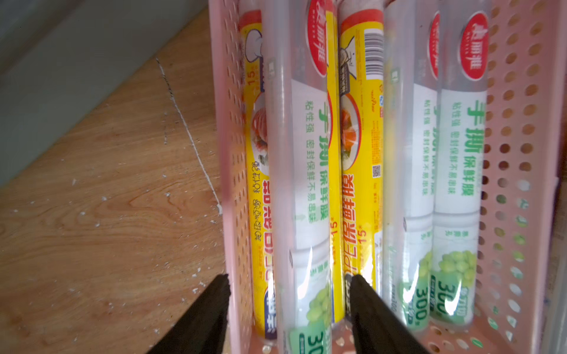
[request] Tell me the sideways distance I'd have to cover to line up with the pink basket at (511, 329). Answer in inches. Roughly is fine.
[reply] 8 right
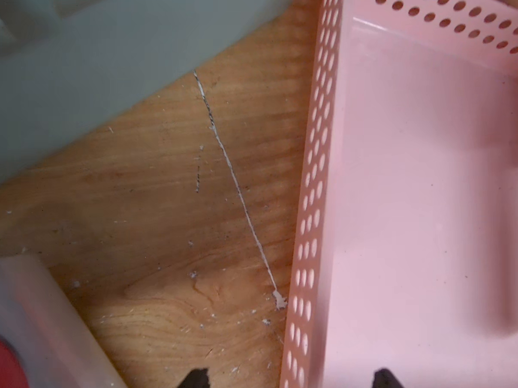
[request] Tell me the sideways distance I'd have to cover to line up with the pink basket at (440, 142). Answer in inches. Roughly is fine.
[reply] 5 right
